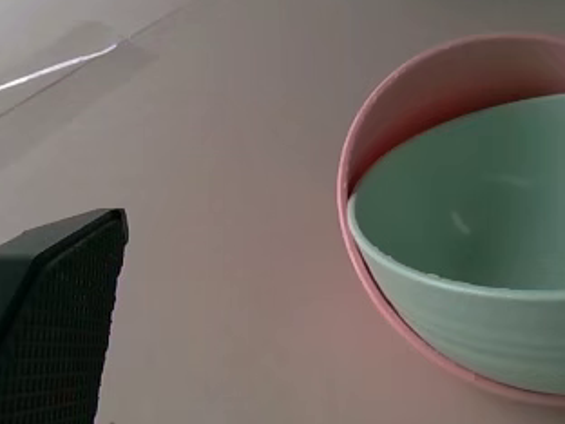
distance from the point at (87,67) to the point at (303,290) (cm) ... 18.8
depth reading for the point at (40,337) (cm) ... 7.4
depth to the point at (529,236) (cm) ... 27.2
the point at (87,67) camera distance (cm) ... 37.9
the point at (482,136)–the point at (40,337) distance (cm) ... 23.3
